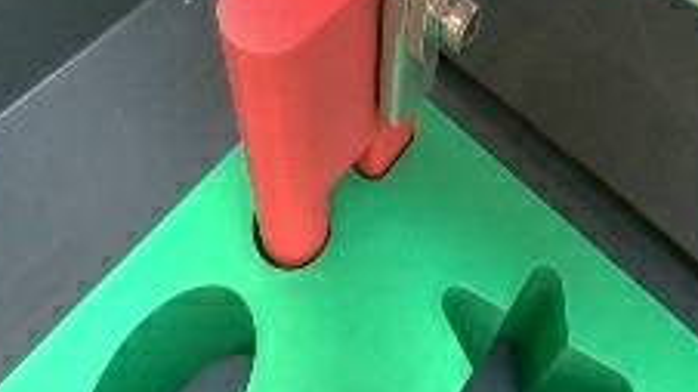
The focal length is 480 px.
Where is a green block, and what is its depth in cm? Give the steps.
Position in the image: (362, 353)
Opposite edges: (57, 330), (684, 330)
Size in the image = 684 - 57 = 627 px
True size ≈ 19.2 cm
Distance from the camera = focal length * true size / size in the image = 480 * 19.2 / 627 = 14.7 cm
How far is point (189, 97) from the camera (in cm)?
25.3
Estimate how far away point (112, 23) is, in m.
0.278
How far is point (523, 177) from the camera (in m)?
0.229
